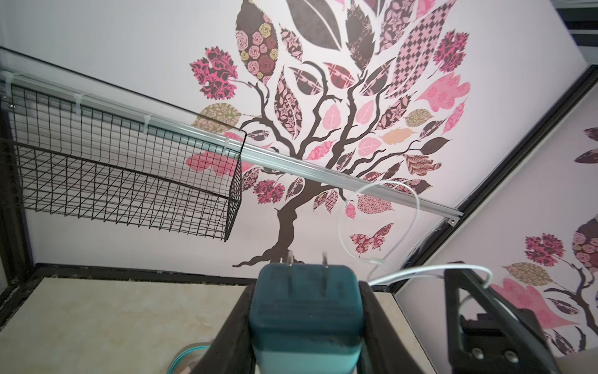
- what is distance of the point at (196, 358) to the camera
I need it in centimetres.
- about 47.1 centimetres
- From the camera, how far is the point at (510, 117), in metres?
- about 0.617 metres
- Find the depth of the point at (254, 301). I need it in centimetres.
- about 7.4 centimetres
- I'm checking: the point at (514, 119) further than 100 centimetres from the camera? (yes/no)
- no
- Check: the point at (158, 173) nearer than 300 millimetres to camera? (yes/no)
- no
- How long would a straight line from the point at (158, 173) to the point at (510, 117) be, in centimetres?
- about 96.2 centimetres
